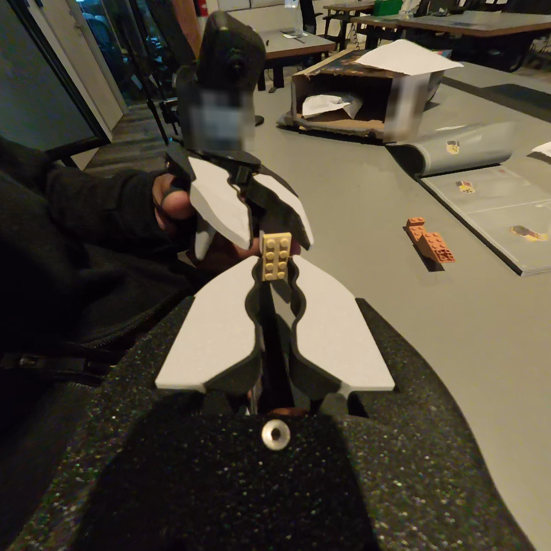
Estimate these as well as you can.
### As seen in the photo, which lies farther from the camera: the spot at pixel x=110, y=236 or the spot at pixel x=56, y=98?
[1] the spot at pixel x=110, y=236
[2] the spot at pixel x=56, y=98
2

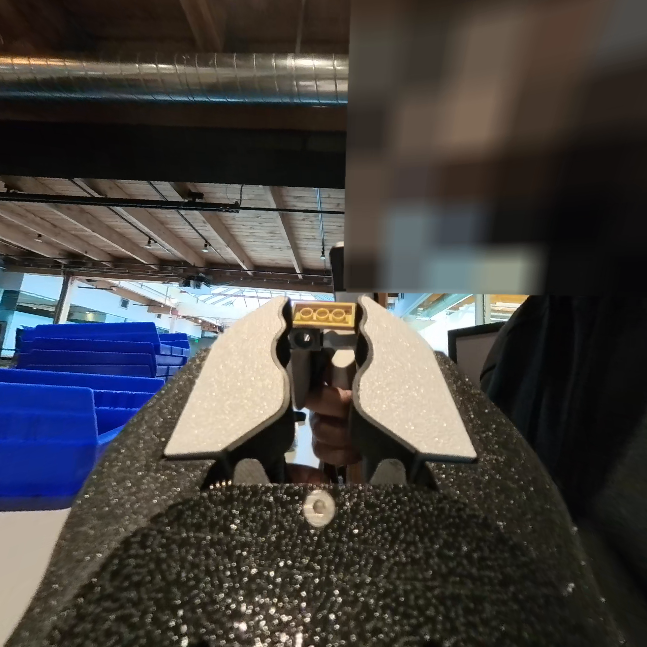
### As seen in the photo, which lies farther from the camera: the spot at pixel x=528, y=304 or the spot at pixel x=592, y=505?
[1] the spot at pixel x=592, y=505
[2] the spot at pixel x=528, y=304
2

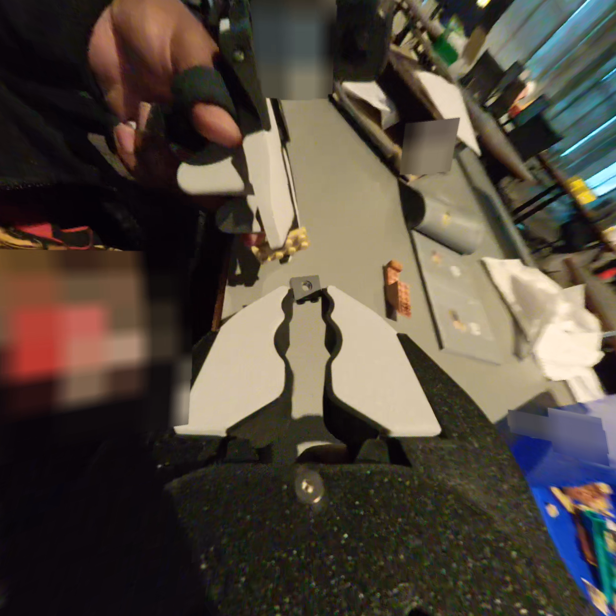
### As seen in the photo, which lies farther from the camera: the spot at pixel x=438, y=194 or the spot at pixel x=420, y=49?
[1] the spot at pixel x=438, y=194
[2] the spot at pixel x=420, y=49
2

